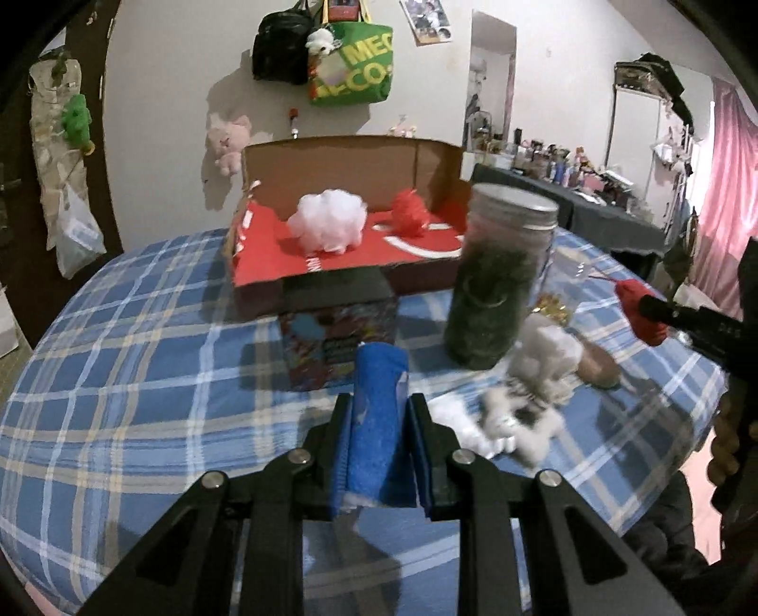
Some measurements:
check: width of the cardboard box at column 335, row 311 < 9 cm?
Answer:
Yes
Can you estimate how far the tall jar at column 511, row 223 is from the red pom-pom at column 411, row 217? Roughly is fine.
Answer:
26 cm
